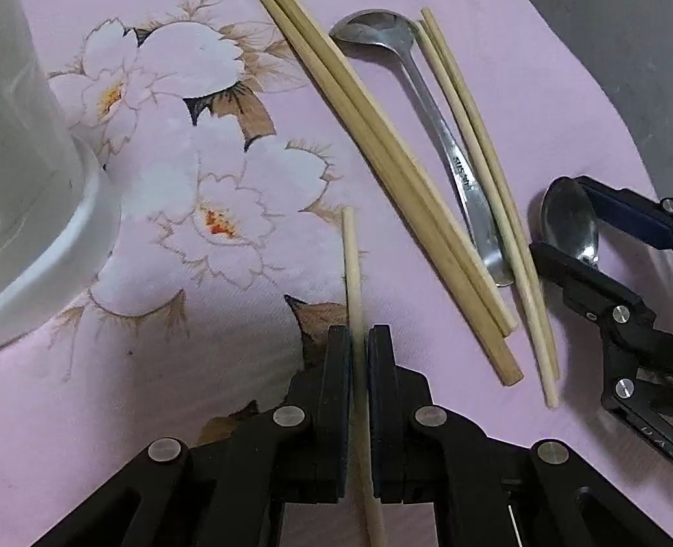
camera depth of the spot at pixel (345, 50)	16 cm
camera range to the spot at pixel (80, 308)	11 cm
spatial distance the spot at pixel (80, 308) to the spot at pixel (672, 257)	29 cm
